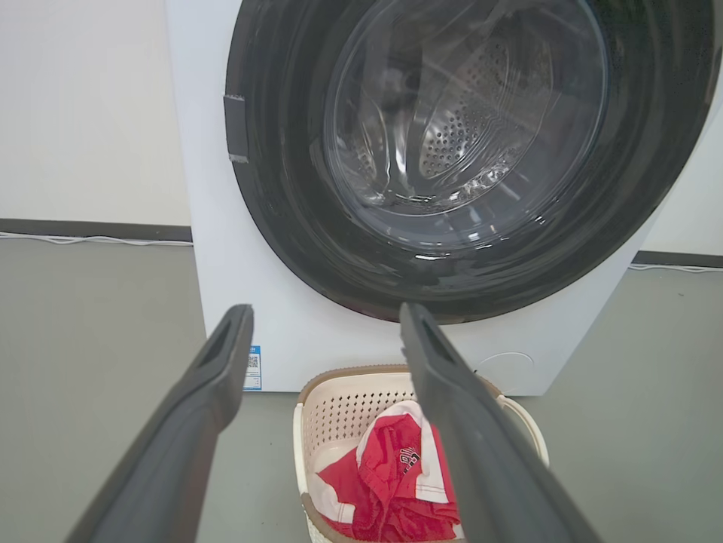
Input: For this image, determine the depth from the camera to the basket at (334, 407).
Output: Approximately 0.570 metres.
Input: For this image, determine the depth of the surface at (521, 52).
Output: Approximately 0.404 metres.
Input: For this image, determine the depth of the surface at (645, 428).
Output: Approximately 0.728 metres.
